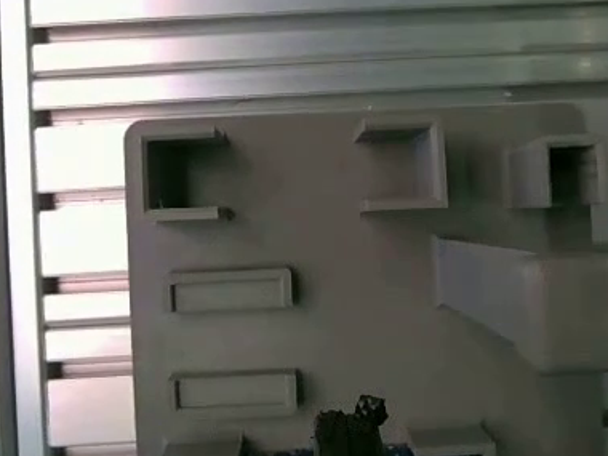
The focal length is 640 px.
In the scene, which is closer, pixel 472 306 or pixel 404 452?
pixel 472 306

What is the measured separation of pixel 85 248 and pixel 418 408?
0.568 feet

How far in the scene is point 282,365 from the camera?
0.297 meters

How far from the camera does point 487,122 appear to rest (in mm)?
296

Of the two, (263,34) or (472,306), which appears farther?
(263,34)

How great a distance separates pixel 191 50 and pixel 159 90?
0.025 metres

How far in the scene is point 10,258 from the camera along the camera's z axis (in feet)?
0.986

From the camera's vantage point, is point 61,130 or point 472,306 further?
point 61,130

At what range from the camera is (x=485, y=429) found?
29.9 centimetres

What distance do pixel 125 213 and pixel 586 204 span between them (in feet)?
0.682

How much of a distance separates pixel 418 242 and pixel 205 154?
0.107 m

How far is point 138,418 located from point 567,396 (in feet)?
0.657

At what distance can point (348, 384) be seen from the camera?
0.298 m

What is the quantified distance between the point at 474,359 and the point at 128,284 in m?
0.164

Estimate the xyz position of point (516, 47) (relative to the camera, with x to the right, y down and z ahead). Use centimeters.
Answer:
(10.3, -8.8, 30.2)

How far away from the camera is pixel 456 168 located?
0.296 meters

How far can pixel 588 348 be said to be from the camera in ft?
0.518

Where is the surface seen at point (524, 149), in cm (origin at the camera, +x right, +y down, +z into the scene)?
(9.6, -3.4, 27.3)

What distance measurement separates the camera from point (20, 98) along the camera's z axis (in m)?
0.299

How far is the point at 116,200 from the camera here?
0.302m

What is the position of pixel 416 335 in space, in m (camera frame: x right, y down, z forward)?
(0.053, 0.050, 0.298)
